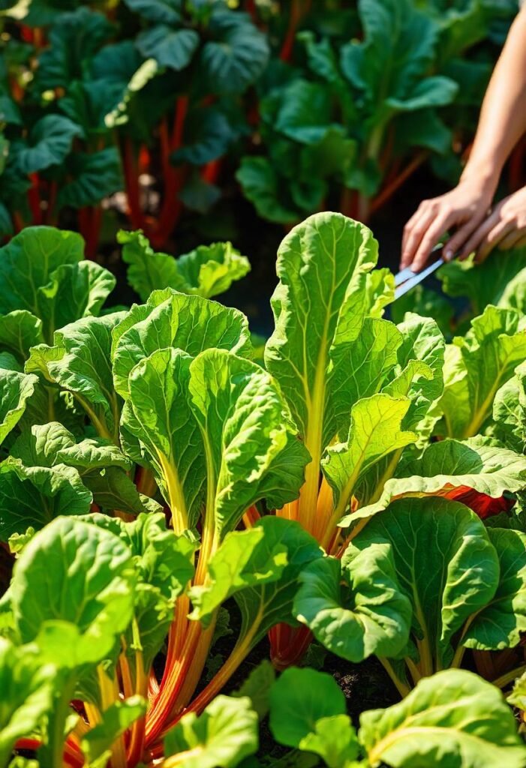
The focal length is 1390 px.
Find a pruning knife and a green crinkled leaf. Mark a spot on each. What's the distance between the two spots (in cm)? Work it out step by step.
Pruning knife: pixel (417, 277), depth ≈ 186.6 cm
Green crinkled leaf: pixel (243, 437), depth ≈ 146.5 cm
Offset across the image ≈ 30.2 cm
Depth offset = 186.6 − 146.5 = 40.1 cm
Distance = √(offset across the image² + depth offset²) = √(30.2² + 40.1²) = 50.2 cm
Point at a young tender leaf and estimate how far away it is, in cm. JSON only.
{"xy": [318, 310], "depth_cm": 163.8}
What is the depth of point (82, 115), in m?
2.517
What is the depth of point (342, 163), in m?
2.642
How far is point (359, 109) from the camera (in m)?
2.704
